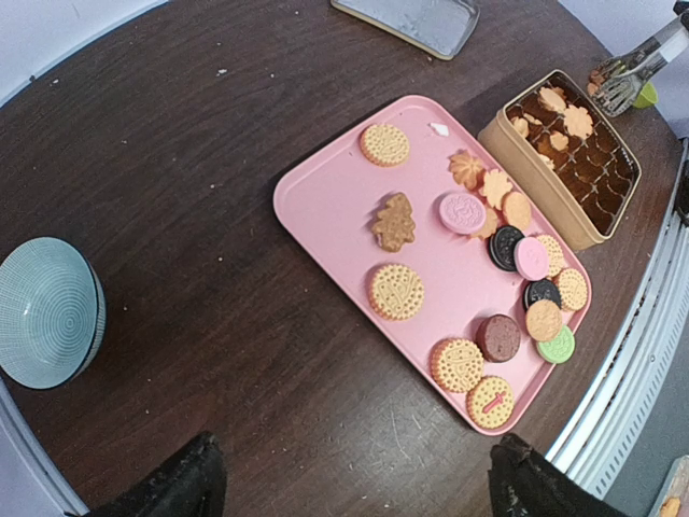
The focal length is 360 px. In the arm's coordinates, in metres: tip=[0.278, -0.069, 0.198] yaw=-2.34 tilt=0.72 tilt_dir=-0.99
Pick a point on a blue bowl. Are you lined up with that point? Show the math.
Blue bowl: pixel (51, 291)
Spot straight below the gripper: (310, 400)
Error right in the picture ≈ -0.218 m
Error up in the picture ≈ 0.066 m
Picture right, in the arm's axes = (cos(yaw), sin(yaw)) = (cos(-2.34), sin(-2.34)) = (-0.696, -0.718)
Picture up, in the arm's axes = (-sin(yaw), cos(yaw)) = (0.718, -0.696)
Move = error right × picture right + error up × picture up = -0.218 × (-0.696, -0.718) + 0.066 × (0.718, -0.696) = (0.199, 0.111) m
Goal = tip + move = (0.278, -0.069) + (0.199, 0.111) = (0.477, 0.042) m
Length of the move = √(0.199² + 0.111²) = 0.228 m
Lined up (within 0.02 m)? 0.228 ≥ 0.02, so no
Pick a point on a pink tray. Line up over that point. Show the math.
Pink tray: pixel (328, 199)
Spot straight below the gripper: (310, 400)
Error right in the picture ≈ 0.009 m
Error up in the picture ≈ 0.172 m
Picture right, in the arm's axes = (cos(yaw), sin(yaw)) = (cos(-2.34), sin(-2.34)) = (-0.696, -0.718)
Picture up, in the arm's axes = (-sin(yaw), cos(yaw)) = (0.718, -0.696)
Move = error right × picture right + error up × picture up = 0.009 × (-0.696, -0.718) + 0.172 × (0.718, -0.696) = (0.117, -0.126) m
Goal = tip + move = (0.278, -0.069) + (0.117, -0.126) = (0.395, -0.195) m
Length of the move = √(0.117² + (-0.126)²) = 0.172 m
Lined up before moving (within 0.02 m)? 0.172 ≥ 0.02, so no
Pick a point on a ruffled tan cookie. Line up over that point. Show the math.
Ruffled tan cookie: pixel (467, 167)
Spot straight below the gripper: (310, 400)
Error right in the picture ≈ 0.149 m
Error up in the picture ≈ 0.222 m
Picture right, in the arm's axes = (cos(yaw), sin(yaw)) = (cos(-2.34), sin(-2.34)) = (-0.696, -0.718)
Picture up, in the arm's axes = (-sin(yaw), cos(yaw)) = (0.718, -0.696)
Move = error right × picture right + error up × picture up = 0.149 × (-0.696, -0.718) + 0.222 × (0.718, -0.696) = (0.056, -0.261) m
Goal = tip + move = (0.278, -0.069) + (0.056, -0.261) = (0.334, -0.330) m
Length of the move = √(0.056² + (-0.261)²) = 0.267 m
Lined up before moving (within 0.02 m)? 0.267 ≥ 0.02, so no
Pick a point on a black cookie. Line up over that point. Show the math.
Black cookie: pixel (503, 241)
Spot straight below the gripper: (310, 400)
Error right in the picture ≈ 0.180 m
Error up in the picture ≈ 0.145 m
Picture right, in the arm's axes = (cos(yaw), sin(yaw)) = (cos(-2.34), sin(-2.34)) = (-0.696, -0.718)
Picture up, in the arm's axes = (-sin(yaw), cos(yaw)) = (0.718, -0.696)
Move = error right × picture right + error up × picture up = 0.180 × (-0.696, -0.718) + 0.145 × (0.718, -0.696) = (-0.021, -0.230) m
Goal = tip + move = (0.278, -0.069) + (-0.021, -0.230) = (0.257, -0.299) m
Length of the move = √((-0.021)² + (-0.230)²) = 0.231 m
Lined up before moving (within 0.02 m)? 0.231 ≥ 0.02, so no
